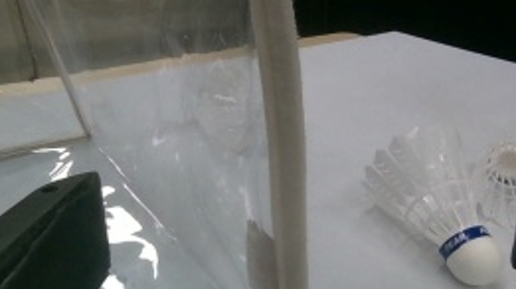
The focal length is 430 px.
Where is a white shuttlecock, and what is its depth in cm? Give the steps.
Pixel: (418, 179)
Edges: (404, 137), (451, 272)
Size in the image = sqrt((451 - 404)^2 + (272 - 137)^2) = 143 px
Real size: about 7.2 cm
Distance = focal length * real size / size in the image = 430 * 7.2 / 143 = 21.7 cm
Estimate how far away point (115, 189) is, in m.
0.27
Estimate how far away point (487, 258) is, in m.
0.20
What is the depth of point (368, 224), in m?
0.26
